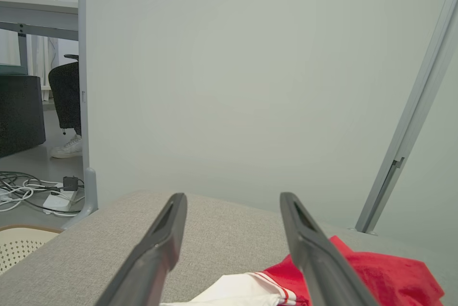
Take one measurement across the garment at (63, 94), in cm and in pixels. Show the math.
Physical size ≈ 35.8 cm
Opposite edges: (63, 65), (65, 128)
Size in pixels = sqrt((65 - 63)^2 + (128 - 65)^2) = 63 px
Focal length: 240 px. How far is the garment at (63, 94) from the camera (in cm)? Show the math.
Distance = focal length * physical size / size in pixels = 240 * 35.8 / 63 = 136.4 cm
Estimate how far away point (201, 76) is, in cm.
68.0
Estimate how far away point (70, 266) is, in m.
0.275
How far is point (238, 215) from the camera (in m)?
0.461
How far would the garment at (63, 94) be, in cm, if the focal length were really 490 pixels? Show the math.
Distance = focal length * physical size / size in pixels = 490 * 35.8 / 63 = 278.4 cm
